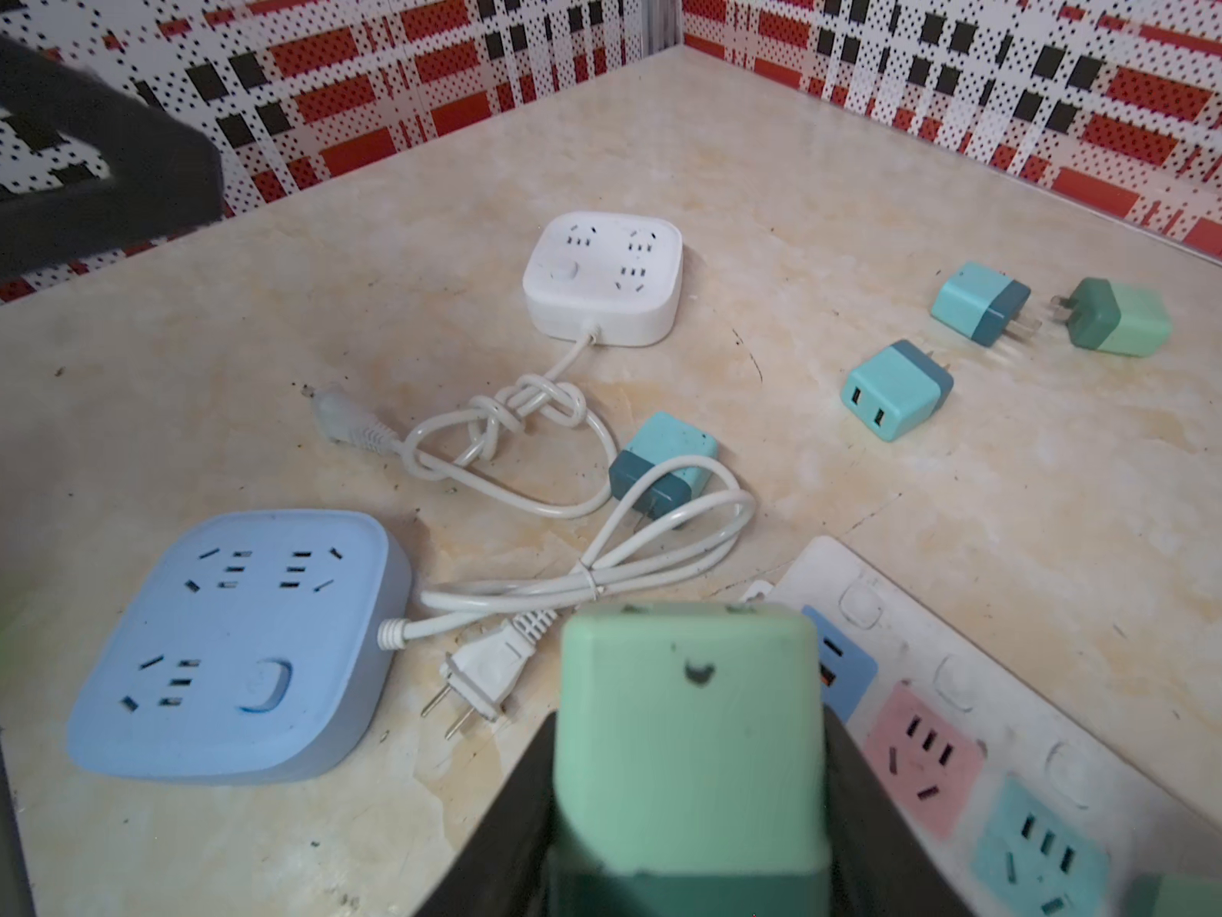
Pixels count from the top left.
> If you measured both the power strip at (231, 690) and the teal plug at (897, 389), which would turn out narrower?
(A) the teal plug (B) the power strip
A
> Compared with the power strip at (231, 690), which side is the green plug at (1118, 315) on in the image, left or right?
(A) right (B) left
A
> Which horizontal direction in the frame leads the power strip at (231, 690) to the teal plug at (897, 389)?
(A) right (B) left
A
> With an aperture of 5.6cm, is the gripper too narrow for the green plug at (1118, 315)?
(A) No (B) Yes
A
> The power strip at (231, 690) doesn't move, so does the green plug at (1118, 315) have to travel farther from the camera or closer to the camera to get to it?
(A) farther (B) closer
B
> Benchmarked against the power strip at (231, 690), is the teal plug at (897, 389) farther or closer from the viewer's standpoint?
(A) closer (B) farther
B
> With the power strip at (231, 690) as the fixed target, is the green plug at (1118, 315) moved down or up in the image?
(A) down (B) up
A
